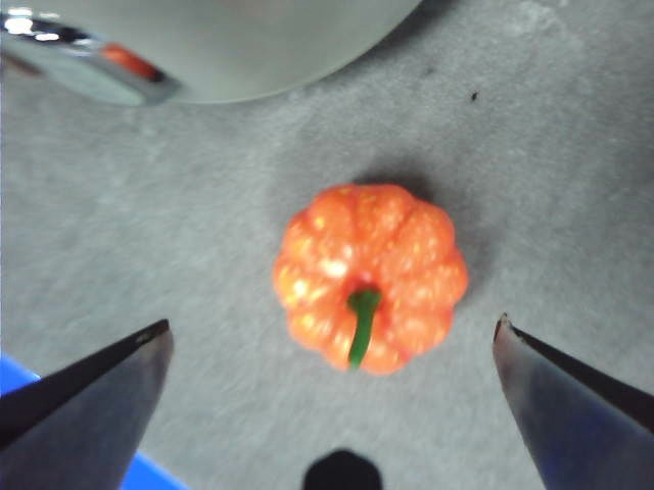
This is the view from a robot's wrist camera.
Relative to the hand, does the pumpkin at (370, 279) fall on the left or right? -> Right.
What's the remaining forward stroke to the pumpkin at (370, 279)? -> Roughly 4.9 centimeters.
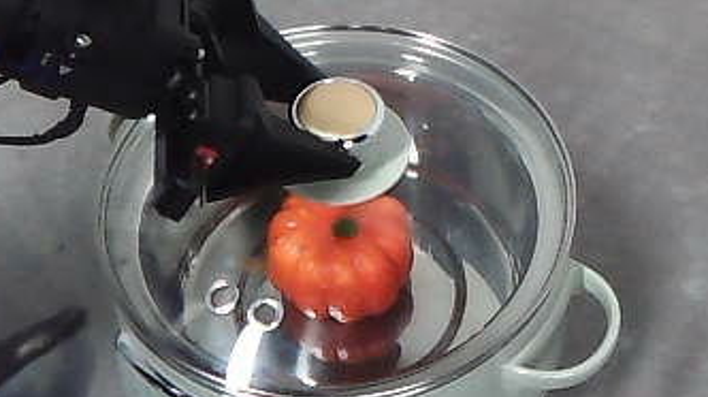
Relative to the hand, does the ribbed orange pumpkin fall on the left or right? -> Left.
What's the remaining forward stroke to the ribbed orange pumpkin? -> Roughly 34.1 centimeters.
